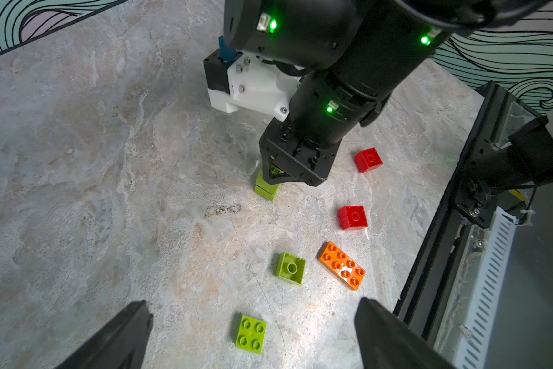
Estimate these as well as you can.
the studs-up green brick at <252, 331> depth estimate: 0.27 m
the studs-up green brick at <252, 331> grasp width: 0.03 m
